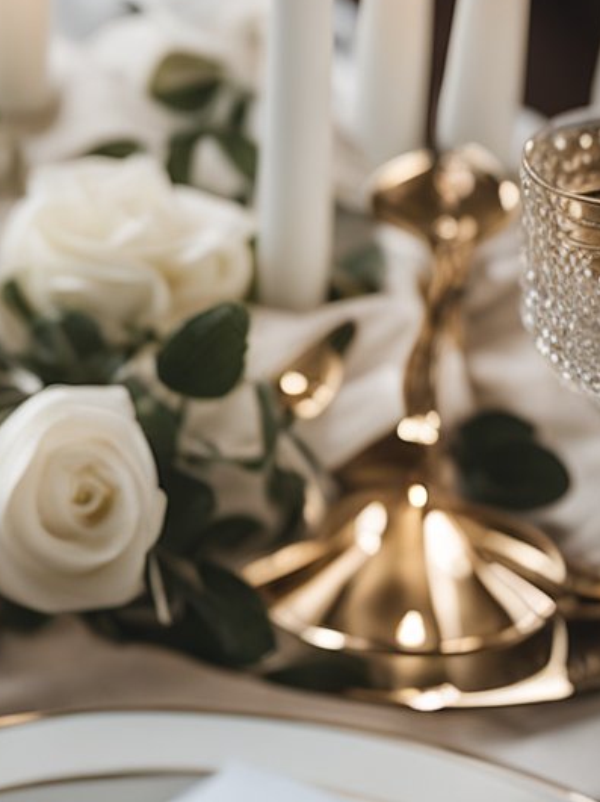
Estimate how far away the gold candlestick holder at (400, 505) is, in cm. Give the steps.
Endpoints: (399, 156), (473, 707)
Actual size ≈ 22.7 cm
Size in the image = sqrt((473 - 399)^2 + (707 - 156)^2) = 556 px
Focal length ≈ 2190 px
Depth = focal length * actual size / size in the image = 2190 * 22.7 / 556 = 89.4 cm
